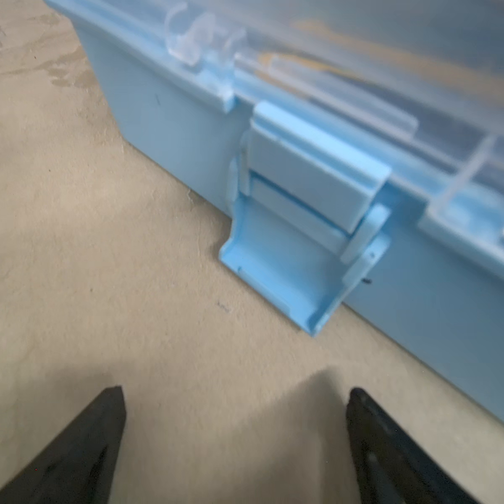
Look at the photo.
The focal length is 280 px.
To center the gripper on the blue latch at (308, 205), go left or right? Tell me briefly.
Relative to the gripper, the blue latch at (308, 205) is on the right.
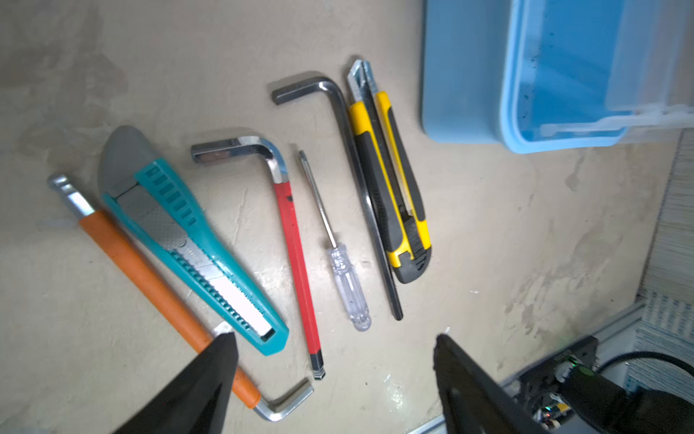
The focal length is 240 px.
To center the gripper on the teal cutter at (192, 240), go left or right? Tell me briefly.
Relative to the gripper, the teal cutter at (192, 240) is on the left.
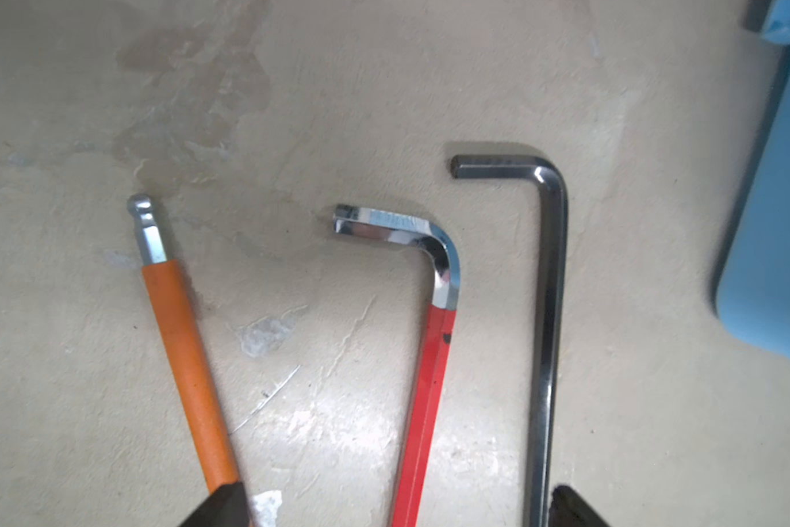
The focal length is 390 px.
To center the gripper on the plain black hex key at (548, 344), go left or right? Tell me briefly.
Relative to the gripper, the plain black hex key at (548, 344) is on the right.
